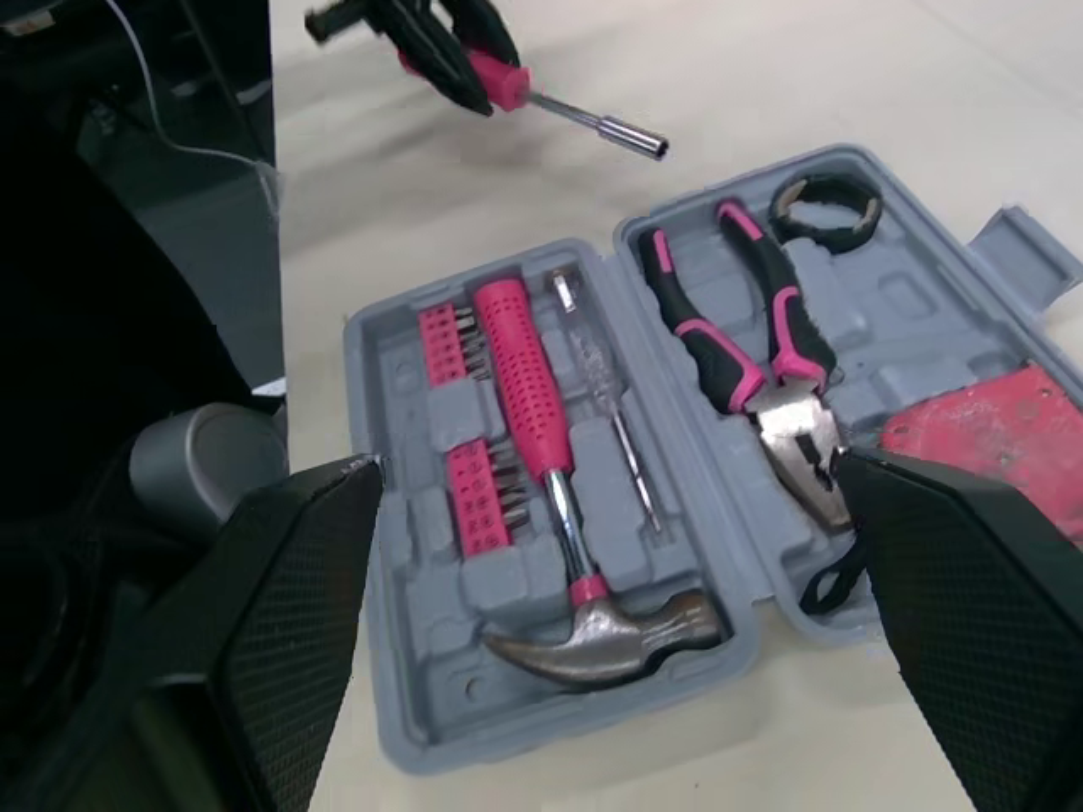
Edge to edge, the pink perforated handle at (532, 405) spans 0.02 meters.
Of the tool case and the hammer, the one with the larger depth is the tool case.
From where the picture was taken, the pink perforated handle at (532, 405) is about 0.25 meters away.
